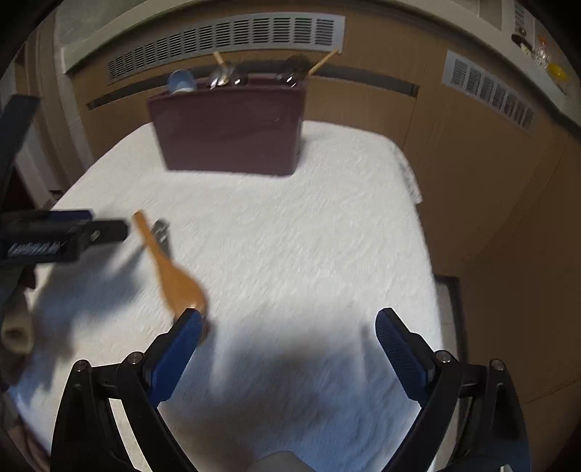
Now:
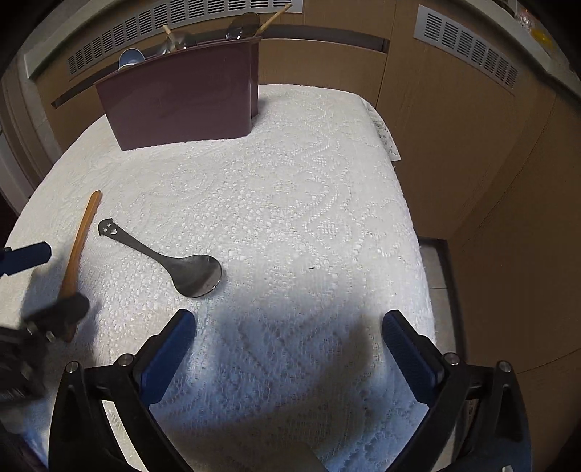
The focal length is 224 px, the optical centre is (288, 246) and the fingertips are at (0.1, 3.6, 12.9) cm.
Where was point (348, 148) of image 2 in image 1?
[380, 195]
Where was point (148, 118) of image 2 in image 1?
[200, 145]
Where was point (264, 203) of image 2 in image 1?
[312, 243]
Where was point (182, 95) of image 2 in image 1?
[236, 129]
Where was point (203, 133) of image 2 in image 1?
[251, 167]
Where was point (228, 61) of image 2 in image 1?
[283, 105]
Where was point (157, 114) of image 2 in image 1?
[206, 143]
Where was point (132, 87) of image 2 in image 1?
[184, 113]
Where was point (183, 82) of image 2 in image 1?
[238, 117]
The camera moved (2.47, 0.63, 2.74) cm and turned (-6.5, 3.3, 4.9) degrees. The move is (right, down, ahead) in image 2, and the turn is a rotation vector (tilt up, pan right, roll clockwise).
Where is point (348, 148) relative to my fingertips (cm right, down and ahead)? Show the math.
Same point in image 1: (380, 195)
Lens distortion: too large to triangulate
Depth ≈ 20.1 cm
Right of the camera ≈ 5.9 cm
Down from the camera ≈ -9.7 cm
Offset = (right, down, depth) - fingertips = (5.9, -9.7, 20.1) - (0.1, 3.6, 12.9) = (5.8, -13.3, 7.2) cm
Would the fingertips close on that exact spot? no
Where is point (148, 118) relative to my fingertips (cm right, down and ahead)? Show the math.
Same point in image 1: (200, 145)
Lens distortion: too large to triangulate
Depth ≈ 17.4 cm
Right of the camera ≈ -14.9 cm
Down from the camera ≈ -13.6 cm
Offset = (right, down, depth) - fingertips = (-14.9, -13.6, 17.4) - (0.1, 3.6, 12.9) = (-15.0, -17.2, 4.5) cm
Would the fingertips close on that exact spot? no
